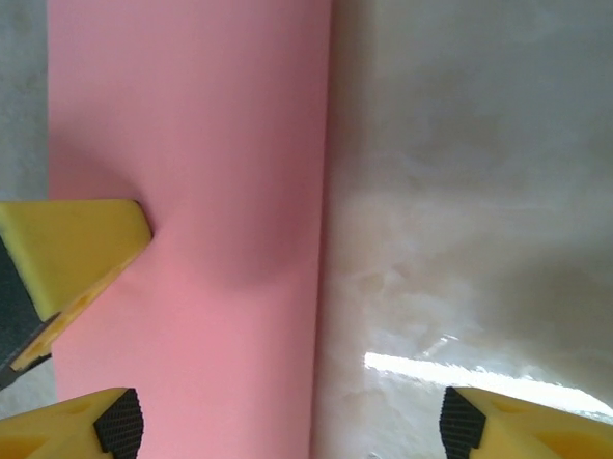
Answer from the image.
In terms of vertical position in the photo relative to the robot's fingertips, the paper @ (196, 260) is further up.
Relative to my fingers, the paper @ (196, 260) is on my left.
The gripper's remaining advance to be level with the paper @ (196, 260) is 4.6 cm.
